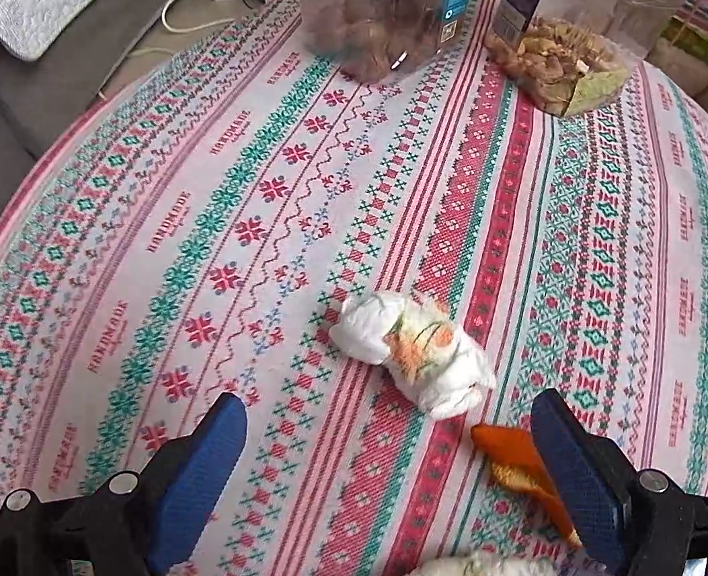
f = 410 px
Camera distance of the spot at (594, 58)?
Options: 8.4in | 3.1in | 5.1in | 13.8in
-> 8.4in
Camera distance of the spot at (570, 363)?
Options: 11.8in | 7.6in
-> 7.6in
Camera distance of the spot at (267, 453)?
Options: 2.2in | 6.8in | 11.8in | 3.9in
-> 6.8in
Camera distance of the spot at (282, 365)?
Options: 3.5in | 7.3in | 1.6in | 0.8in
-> 7.3in
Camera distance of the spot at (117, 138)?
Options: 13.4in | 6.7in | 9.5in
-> 9.5in
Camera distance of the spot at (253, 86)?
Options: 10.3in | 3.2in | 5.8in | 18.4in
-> 10.3in
